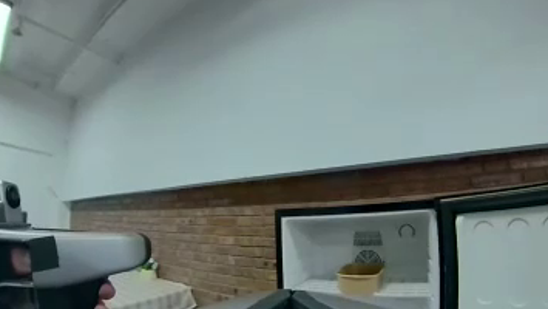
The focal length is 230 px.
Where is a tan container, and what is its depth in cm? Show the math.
Pixel: (355, 278)
Edge pixels: (338, 279), (380, 279)
Apparent size = 380 - 338 = 42 px
Actual size: about 10.6 cm
Depth = focal length * actual size / apparent size = 230 * 10.6 / 42 = 58.0 cm
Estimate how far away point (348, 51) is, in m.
1.08
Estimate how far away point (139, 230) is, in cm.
174.6
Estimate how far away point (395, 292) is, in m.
0.51
